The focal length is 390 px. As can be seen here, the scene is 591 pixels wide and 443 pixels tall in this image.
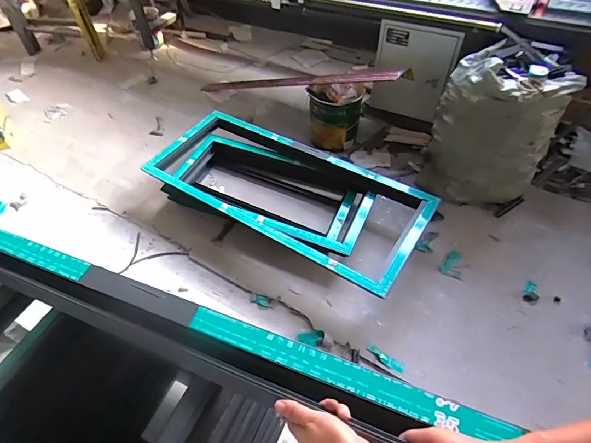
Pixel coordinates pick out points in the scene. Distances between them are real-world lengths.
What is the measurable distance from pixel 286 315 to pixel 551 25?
1.622 m

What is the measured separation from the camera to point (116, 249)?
1.906 metres

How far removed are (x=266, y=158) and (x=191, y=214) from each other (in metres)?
0.523

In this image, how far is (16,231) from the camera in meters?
2.007

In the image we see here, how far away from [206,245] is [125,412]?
2.626ft

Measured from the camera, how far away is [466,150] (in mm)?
1630

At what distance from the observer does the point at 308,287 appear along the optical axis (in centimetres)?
173.0

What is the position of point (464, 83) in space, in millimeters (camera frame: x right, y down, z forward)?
(668, -550, 1576)

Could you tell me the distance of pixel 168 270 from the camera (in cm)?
180.1

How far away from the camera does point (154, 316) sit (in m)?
0.683

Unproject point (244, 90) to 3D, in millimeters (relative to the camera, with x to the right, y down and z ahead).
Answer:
(-365, -935, 2732)

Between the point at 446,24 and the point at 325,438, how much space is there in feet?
6.284

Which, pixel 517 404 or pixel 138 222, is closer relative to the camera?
pixel 517 404

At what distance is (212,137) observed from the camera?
2.219 m

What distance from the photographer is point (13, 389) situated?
1126 millimetres

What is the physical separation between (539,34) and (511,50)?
176 mm

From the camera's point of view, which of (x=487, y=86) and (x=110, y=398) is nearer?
(x=110, y=398)

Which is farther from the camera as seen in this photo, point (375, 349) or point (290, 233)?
point (290, 233)

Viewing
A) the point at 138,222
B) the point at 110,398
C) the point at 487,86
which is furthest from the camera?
the point at 138,222

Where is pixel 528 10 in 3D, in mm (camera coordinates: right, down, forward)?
(972, -885, 1676)

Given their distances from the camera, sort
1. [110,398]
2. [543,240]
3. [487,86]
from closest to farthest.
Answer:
1. [110,398]
2. [487,86]
3. [543,240]

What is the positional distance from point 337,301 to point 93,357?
0.964 meters

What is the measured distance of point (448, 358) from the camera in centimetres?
151.2
